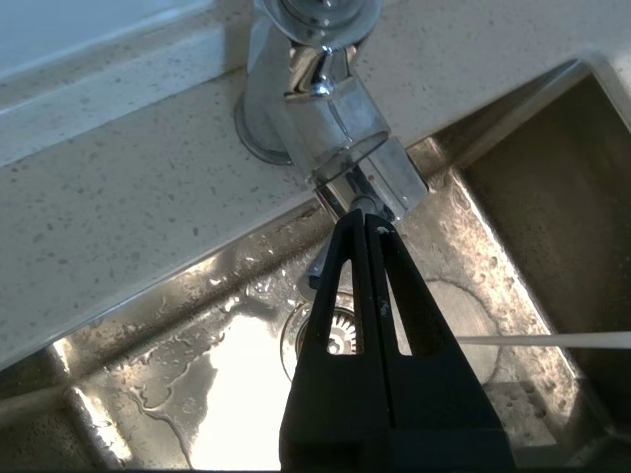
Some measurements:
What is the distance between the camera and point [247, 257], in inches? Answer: 17.4 inches
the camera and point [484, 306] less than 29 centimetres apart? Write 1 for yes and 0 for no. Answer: 0
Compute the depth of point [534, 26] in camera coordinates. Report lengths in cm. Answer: 34.3 centimetres
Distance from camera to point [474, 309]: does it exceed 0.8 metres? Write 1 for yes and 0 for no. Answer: 0
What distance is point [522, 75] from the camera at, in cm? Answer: 31.6 centimetres
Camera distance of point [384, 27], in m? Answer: 0.325 metres
